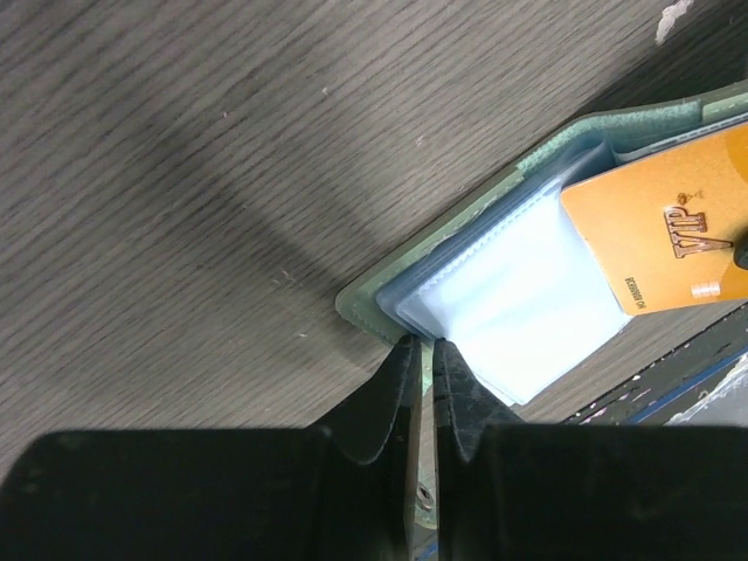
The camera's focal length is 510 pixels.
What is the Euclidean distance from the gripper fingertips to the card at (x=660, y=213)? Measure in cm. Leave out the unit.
7.5
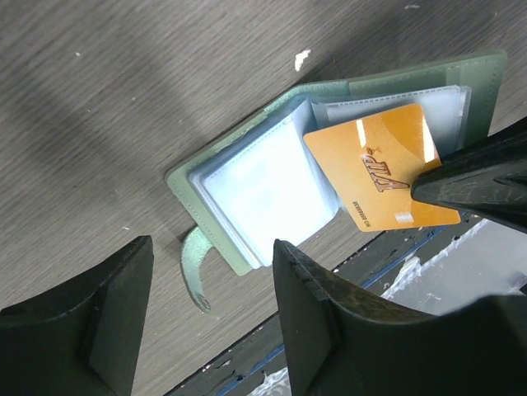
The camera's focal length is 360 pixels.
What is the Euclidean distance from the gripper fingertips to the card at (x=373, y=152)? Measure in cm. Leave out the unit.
9.0
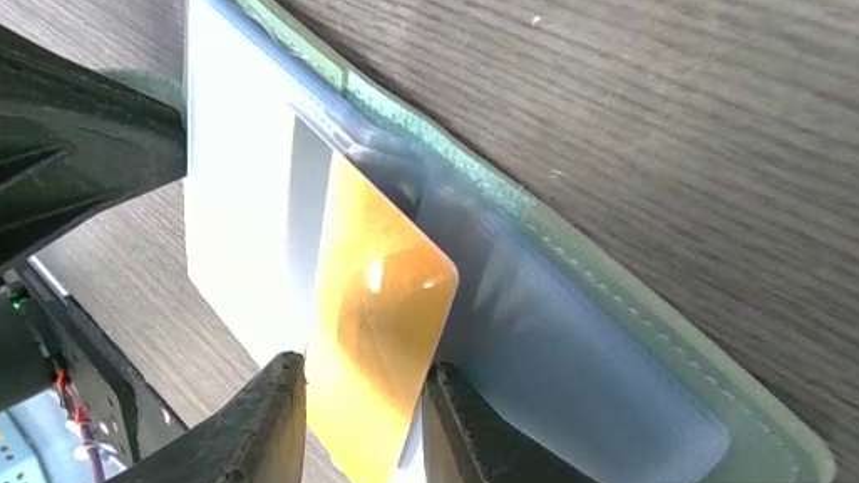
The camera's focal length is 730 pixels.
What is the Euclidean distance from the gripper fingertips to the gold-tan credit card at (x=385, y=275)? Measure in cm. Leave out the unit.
2.3
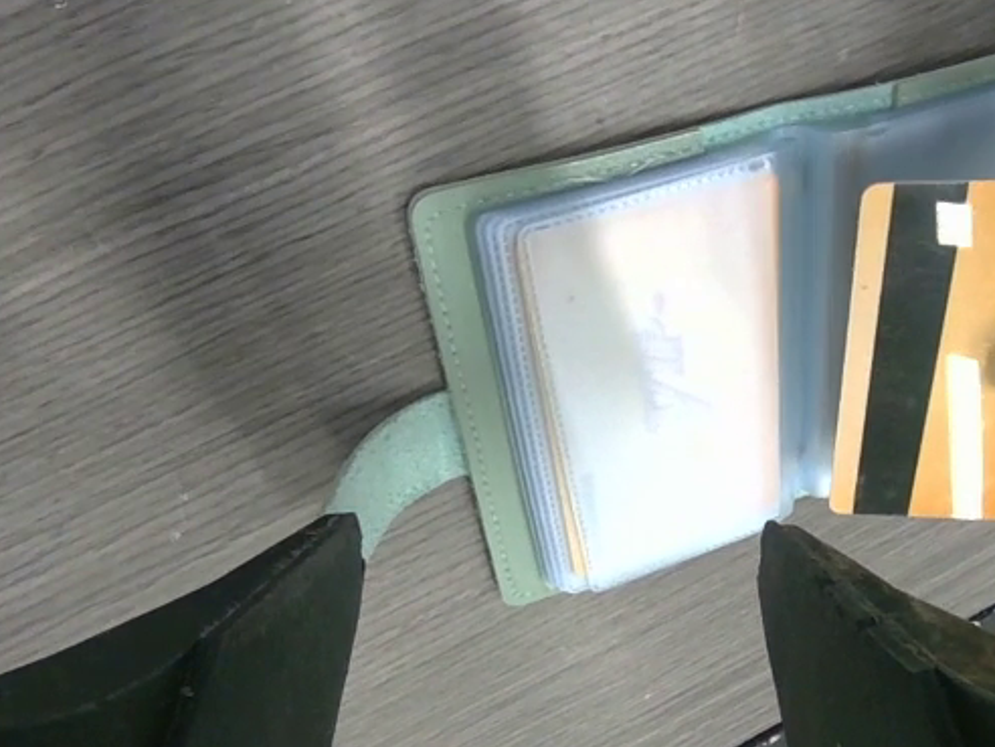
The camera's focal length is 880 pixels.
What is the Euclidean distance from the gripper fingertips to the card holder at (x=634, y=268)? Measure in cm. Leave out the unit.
5.5
